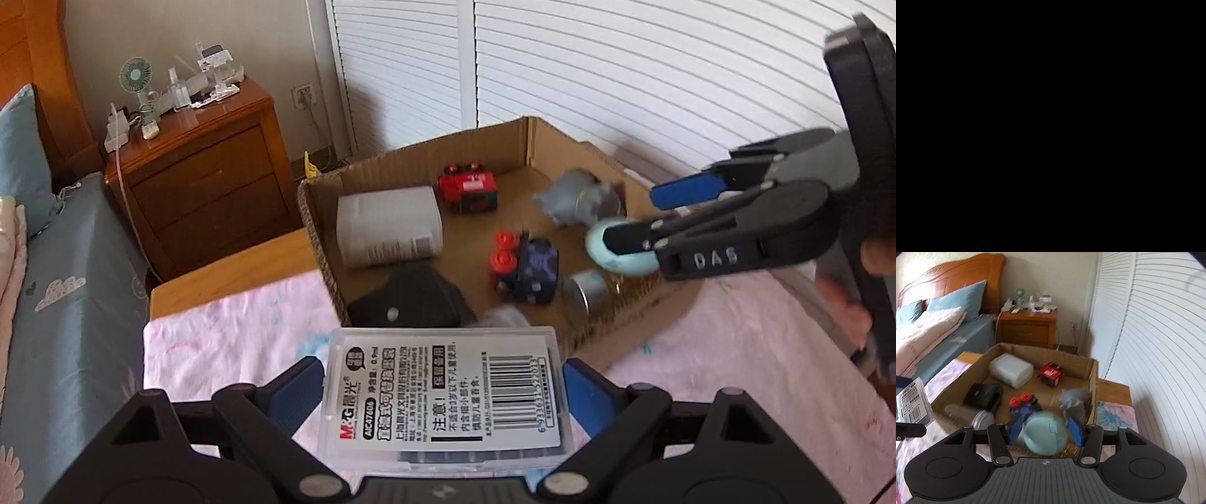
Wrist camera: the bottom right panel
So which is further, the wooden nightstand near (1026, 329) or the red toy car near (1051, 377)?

wooden nightstand

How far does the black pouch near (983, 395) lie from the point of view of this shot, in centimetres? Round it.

25

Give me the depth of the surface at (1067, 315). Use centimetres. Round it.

131

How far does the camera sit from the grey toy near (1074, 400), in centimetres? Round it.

22

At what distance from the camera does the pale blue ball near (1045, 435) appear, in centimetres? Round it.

12

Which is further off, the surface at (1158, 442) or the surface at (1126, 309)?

surface at (1126, 309)

